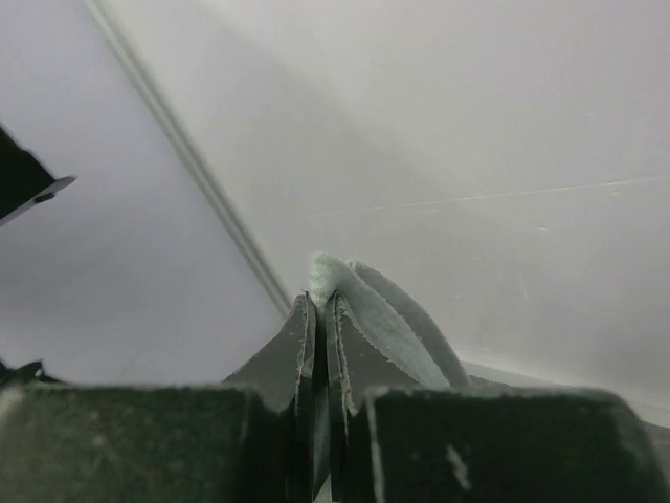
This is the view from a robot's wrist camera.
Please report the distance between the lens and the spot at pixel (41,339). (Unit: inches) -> About 28.0 in.
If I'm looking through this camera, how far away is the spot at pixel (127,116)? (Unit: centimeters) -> About 77.9 cm.
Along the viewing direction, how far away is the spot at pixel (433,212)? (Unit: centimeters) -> About 51.2 cm.
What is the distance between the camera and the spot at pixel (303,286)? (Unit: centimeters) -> About 86.8 cm.
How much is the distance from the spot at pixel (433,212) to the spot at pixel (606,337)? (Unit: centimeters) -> About 21.2 cm.
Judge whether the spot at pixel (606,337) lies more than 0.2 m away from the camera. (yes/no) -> Yes.
